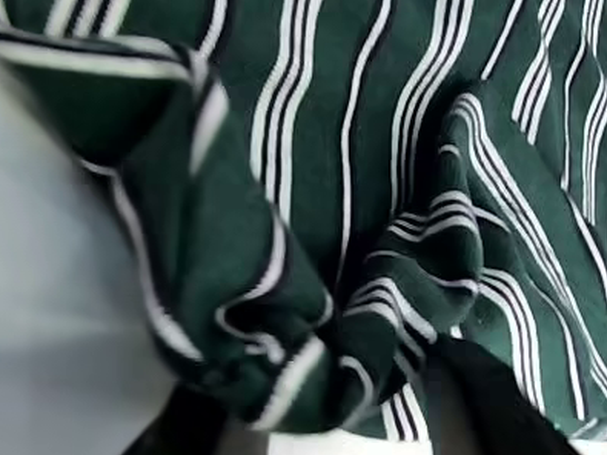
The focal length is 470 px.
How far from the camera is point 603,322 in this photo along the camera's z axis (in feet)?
0.48

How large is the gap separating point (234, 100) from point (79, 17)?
1.25 inches

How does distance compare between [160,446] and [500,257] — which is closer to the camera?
[160,446]

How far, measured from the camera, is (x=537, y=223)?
0.451 feet

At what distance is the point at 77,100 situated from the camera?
0.307 feet

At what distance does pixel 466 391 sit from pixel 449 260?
42 mm

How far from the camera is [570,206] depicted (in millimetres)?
150

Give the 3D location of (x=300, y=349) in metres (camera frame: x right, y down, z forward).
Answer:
(-0.001, 0.019, 0.071)

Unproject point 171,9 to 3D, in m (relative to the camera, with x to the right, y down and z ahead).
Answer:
(-0.028, -0.046, 0.112)

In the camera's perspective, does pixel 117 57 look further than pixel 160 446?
Yes

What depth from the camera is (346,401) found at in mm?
74

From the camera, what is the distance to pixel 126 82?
0.09 metres

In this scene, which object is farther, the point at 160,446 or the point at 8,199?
the point at 8,199

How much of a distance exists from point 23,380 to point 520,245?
0.408 ft

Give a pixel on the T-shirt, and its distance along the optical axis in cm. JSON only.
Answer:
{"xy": [521, 89], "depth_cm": 15.5}

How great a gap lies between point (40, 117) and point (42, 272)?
32 millimetres

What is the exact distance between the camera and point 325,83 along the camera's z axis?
0.403 ft

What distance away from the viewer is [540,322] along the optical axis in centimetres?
12.6
